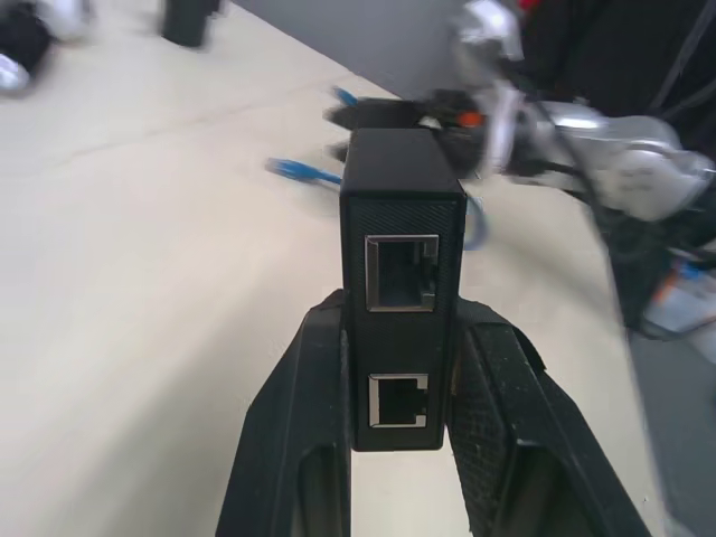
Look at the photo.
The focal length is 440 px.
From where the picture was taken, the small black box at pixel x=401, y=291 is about 7.7 cm away.
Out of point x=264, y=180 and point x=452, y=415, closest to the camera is point x=452, y=415.
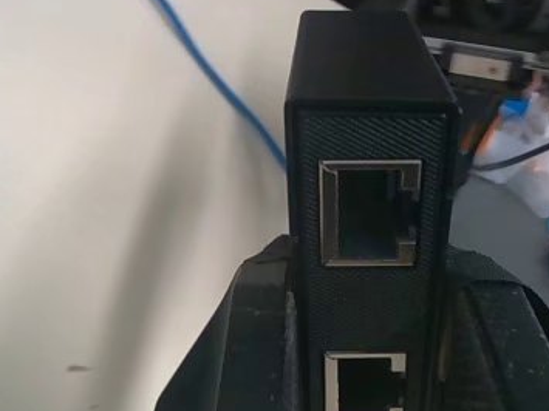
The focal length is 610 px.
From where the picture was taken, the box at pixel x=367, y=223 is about 7.8 cm away.
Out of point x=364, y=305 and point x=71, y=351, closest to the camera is point x=364, y=305.
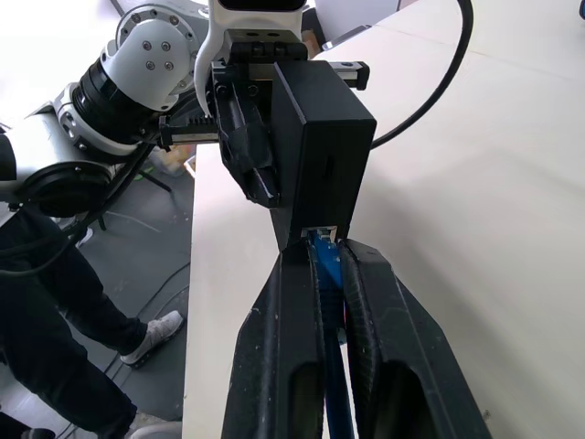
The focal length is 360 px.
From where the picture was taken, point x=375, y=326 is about 6.2 cm away.
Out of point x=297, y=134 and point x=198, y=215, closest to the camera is point x=297, y=134.
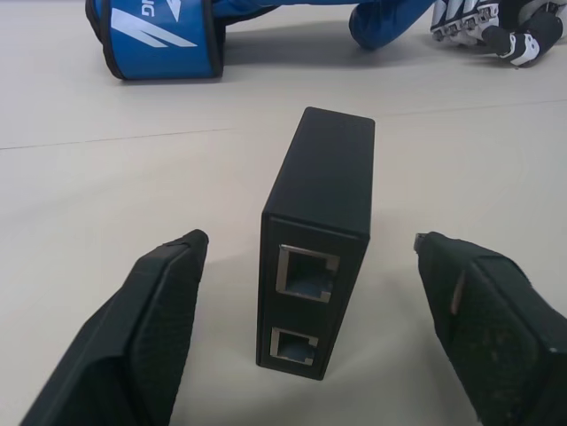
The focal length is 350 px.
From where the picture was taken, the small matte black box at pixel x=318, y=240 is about 6.8 cm away.
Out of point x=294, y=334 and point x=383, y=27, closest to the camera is point x=294, y=334.
